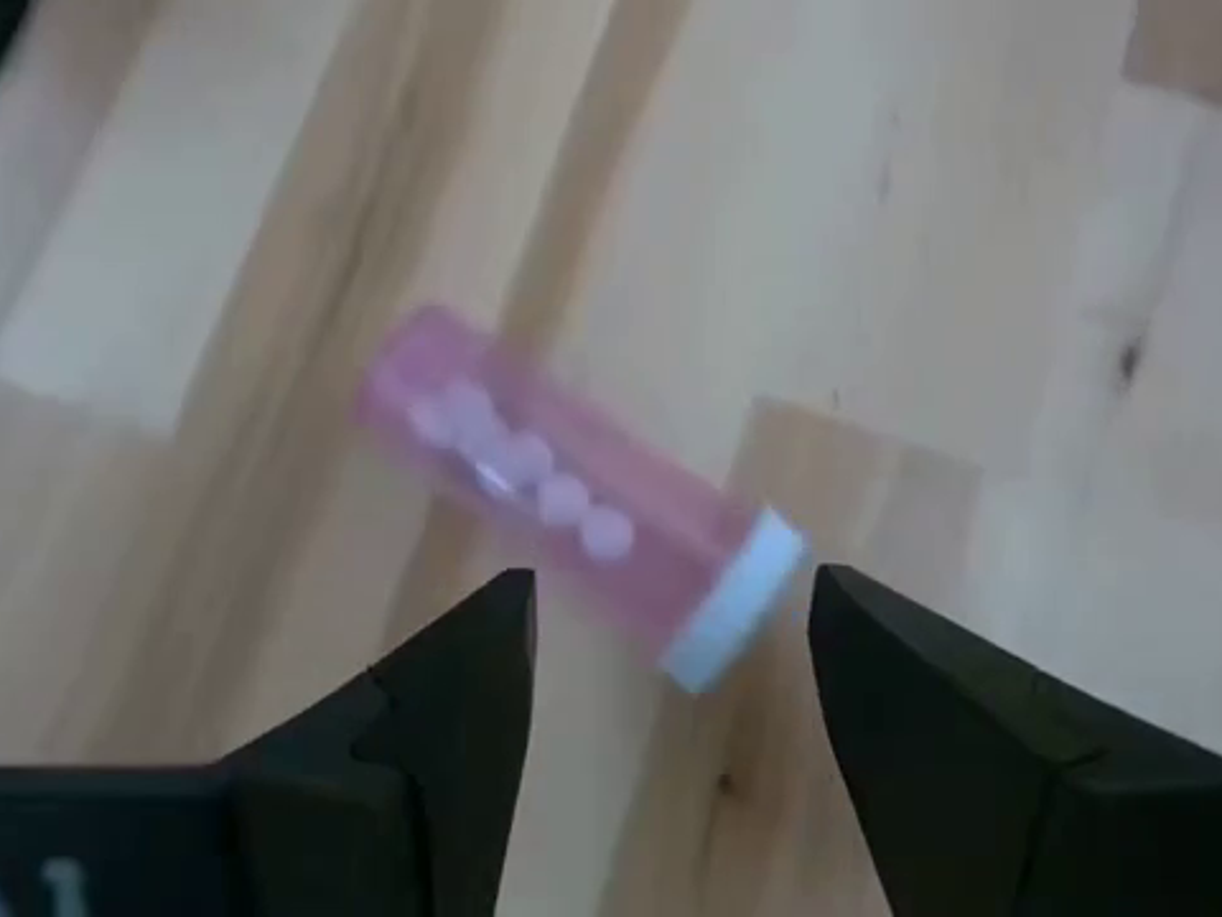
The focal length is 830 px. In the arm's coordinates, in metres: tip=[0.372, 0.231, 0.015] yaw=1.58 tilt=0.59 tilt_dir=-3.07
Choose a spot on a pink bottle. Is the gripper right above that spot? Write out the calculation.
Pink bottle: at (574, 528)
Going straight down, the gripper lands at: (680, 602)
Gap right in the picture ≈ -0.015 m
Gap up in the picture ≈ 0.011 m
Picture right, in the arm's axes = (cos(yaw), sin(yaw)) = (cos(1.58), sin(1.58)) = (-0.009, 1.000)
Picture up, in the arm's axes = (-sin(yaw), cos(yaw)) = (-1.000, -0.009)
Move = gap right × picture right + gap up × picture up = -0.015 × (-0.009, 1.000) + 0.011 × (-1.000, -0.009) = (-0.011, -0.015) m
Goal = tip + move = (0.372, 0.231) + (-0.011, -0.015) = (0.361, 0.216) m
Length of the move = √((-0.011)² + (-0.015)²) = 0.019 m
Lined up (within 0.02 m)? 0.019 < 0.02, so yes
